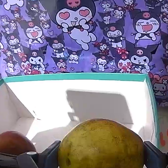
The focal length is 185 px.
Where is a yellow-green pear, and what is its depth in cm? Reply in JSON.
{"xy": [100, 156], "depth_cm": 10.4}
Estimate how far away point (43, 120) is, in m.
0.391
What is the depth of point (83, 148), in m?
0.107
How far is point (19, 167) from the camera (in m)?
0.077
